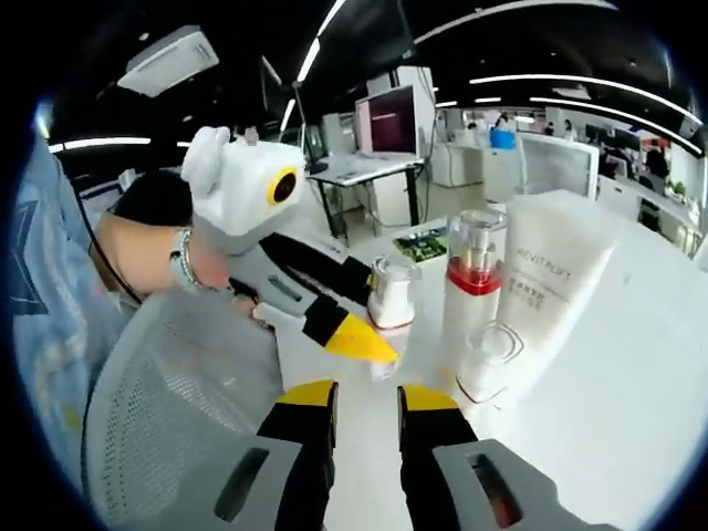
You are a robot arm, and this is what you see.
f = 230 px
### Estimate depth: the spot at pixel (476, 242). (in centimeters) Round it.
14 centimeters

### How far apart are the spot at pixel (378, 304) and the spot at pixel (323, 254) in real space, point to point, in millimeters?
62 millimeters

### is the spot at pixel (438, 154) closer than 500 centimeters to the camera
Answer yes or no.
yes

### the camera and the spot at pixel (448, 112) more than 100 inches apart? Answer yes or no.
yes

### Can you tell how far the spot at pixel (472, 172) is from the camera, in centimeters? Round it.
314 centimeters

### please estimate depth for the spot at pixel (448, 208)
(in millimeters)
2667 millimeters

